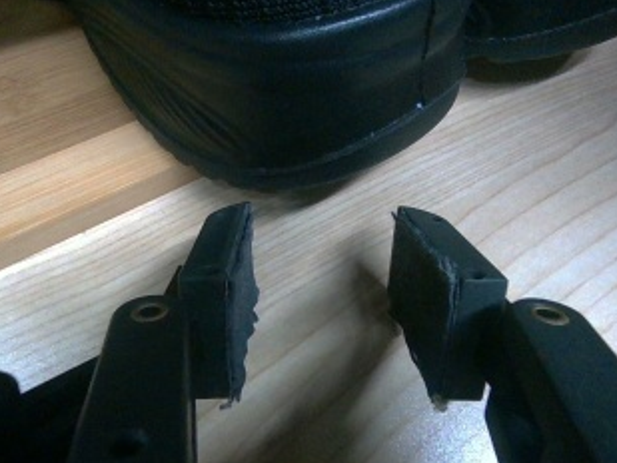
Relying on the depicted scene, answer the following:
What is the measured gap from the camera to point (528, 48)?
127 millimetres

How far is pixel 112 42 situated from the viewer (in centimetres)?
10.5

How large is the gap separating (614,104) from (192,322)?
0.529 feet

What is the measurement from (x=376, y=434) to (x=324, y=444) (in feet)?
0.04

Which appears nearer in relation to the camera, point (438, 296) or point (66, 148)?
point (438, 296)

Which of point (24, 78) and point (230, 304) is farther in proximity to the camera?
point (24, 78)

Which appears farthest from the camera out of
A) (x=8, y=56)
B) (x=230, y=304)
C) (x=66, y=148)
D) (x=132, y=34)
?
(x=8, y=56)

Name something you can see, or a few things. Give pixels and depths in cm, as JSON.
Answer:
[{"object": "black shoe", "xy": [290, 80], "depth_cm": 8.0}]

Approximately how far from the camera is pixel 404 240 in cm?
8.8

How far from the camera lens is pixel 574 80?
0.16 m

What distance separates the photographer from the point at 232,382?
0.240ft

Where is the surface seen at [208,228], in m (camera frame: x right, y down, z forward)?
(-0.019, -0.001, 0.083)

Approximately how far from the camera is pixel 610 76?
161mm

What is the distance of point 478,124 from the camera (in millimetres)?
144

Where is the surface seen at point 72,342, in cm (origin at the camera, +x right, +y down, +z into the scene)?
(-5.5, 2.6, 9.8)

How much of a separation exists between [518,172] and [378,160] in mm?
60

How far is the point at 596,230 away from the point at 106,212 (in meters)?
0.14

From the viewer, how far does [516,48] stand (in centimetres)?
12.7
